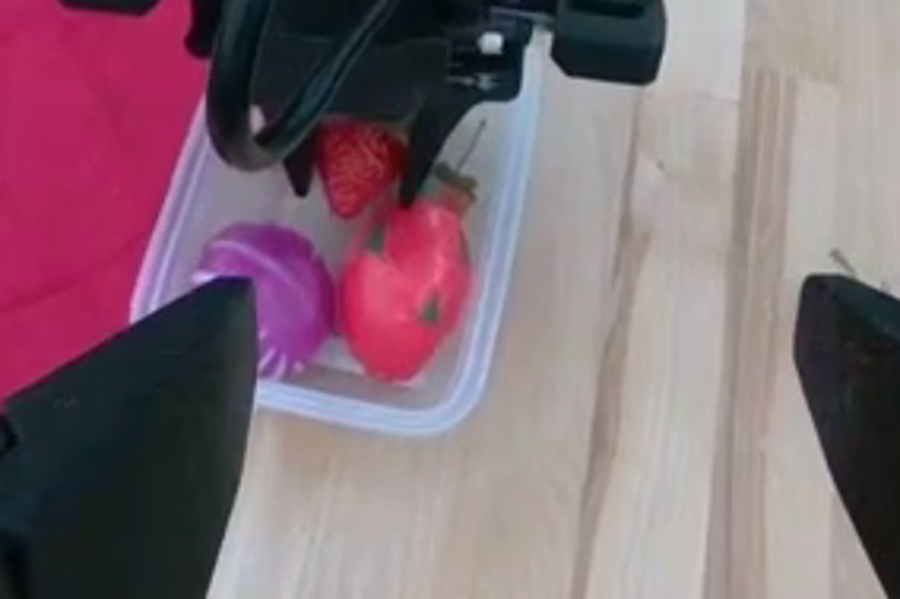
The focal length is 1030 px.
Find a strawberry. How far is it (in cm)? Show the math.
Position in the image: (359, 166)
Endpoints: (318, 171), (400, 171)
Size in the image = 400 − 318 = 82 px
True size ≈ 2.8 cm
Distance from the camera = focal length × true size ÷ size in the image = 1030 × 2.8 ÷ 82 = 35.2 cm
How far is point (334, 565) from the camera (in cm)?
35.7
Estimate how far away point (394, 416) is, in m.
0.34
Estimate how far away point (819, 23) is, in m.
0.50
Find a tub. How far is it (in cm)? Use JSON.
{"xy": [340, 286], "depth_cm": 37.2}
